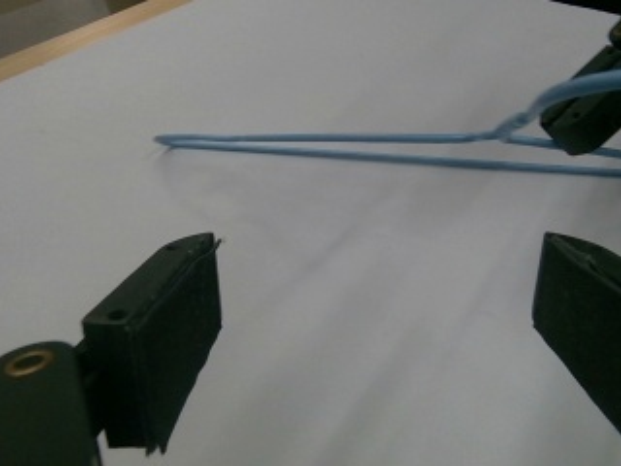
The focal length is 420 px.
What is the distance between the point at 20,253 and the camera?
0.25m

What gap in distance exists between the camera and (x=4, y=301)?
22.8 centimetres

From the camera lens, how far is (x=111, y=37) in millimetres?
417

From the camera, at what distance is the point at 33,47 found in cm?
44.6

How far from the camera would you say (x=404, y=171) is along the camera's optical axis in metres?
0.27

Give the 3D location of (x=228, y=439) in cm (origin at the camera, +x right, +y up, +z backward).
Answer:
(-3.4, -8.6, -17.6)

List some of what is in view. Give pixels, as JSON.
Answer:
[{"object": "hanger", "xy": [389, 160]}]

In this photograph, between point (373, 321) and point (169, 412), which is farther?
point (373, 321)

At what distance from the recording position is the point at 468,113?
31.0cm

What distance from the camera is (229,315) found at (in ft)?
0.70

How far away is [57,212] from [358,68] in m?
0.25

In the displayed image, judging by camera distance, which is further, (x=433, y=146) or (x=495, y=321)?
(x=433, y=146)

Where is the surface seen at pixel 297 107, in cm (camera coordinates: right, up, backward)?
(-0.9, 9.6, -32.5)

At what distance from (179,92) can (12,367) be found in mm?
321

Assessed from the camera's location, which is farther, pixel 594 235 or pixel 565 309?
pixel 594 235

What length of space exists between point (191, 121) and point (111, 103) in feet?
0.24

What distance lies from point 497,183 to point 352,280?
0.12m

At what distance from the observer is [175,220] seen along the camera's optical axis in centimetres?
25.8
